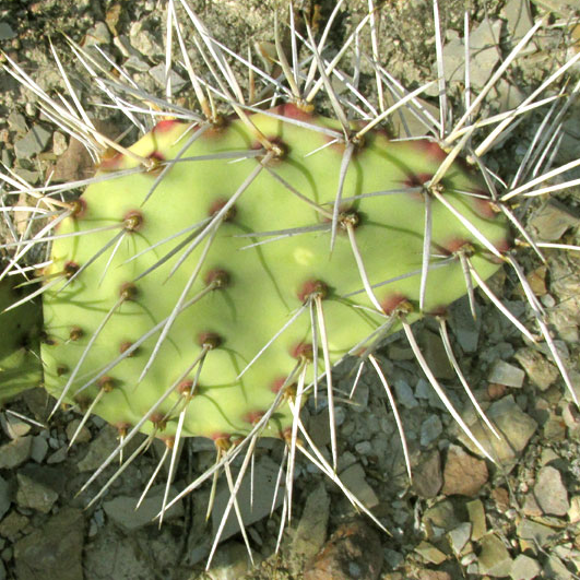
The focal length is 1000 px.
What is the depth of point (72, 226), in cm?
25.6
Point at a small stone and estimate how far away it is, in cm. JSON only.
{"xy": [310, 528], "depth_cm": 34.3}
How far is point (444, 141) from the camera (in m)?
0.241
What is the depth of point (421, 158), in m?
0.240
